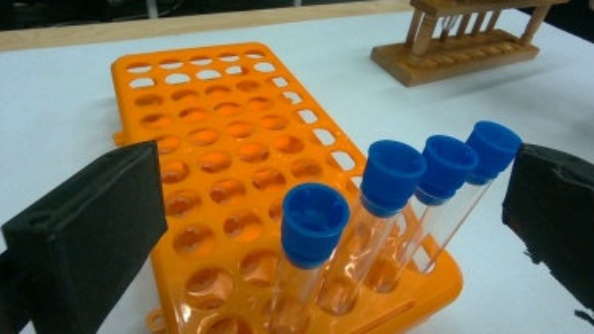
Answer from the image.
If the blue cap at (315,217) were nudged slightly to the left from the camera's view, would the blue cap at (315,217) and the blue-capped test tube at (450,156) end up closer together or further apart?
further apart
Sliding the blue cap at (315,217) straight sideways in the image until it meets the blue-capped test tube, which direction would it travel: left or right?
right
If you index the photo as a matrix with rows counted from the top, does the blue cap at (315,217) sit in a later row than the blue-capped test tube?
yes
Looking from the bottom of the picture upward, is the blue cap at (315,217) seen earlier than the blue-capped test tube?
yes
